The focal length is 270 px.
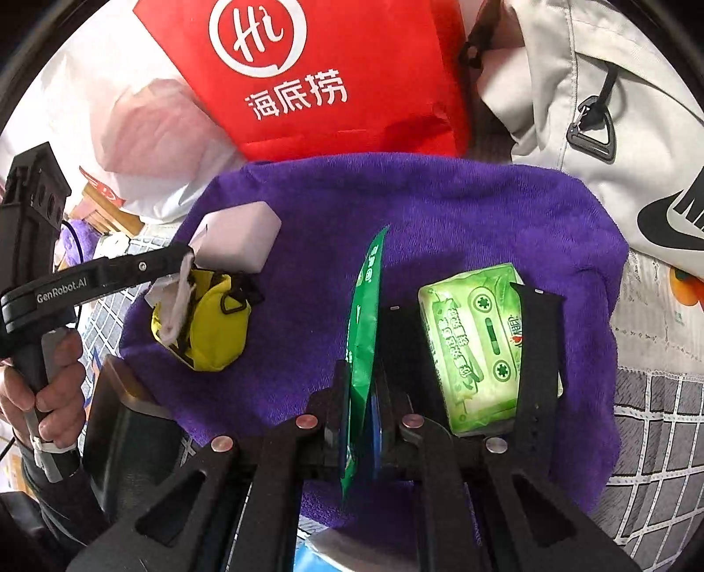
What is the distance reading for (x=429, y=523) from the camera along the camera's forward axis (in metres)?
0.039

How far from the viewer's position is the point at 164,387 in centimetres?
14.7

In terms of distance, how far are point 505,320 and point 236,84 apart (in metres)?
0.251

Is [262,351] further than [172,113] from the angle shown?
No

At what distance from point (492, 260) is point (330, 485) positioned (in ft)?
0.482

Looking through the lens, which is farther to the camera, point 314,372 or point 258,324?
point 258,324

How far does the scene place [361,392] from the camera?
0.092 metres

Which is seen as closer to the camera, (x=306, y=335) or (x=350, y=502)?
(x=350, y=502)

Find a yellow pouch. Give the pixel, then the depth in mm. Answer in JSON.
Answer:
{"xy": [211, 326], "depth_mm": 154}

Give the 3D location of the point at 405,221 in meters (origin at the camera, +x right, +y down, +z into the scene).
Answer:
(0.032, -0.053, 0.178)

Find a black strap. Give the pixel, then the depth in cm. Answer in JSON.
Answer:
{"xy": [535, 361], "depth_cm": 9.9}

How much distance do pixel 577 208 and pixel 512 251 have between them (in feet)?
0.168

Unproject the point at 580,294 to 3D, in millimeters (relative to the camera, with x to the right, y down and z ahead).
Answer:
(112, -2, 103)

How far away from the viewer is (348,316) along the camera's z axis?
0.531ft

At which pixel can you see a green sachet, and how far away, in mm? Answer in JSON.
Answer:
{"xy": [363, 335], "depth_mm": 101}

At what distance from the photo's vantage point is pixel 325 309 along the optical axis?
16.8 cm

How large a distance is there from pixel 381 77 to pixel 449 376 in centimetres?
17.1

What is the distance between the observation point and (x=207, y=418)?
0.134m

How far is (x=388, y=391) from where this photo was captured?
0.295ft

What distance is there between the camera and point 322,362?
0.154 m
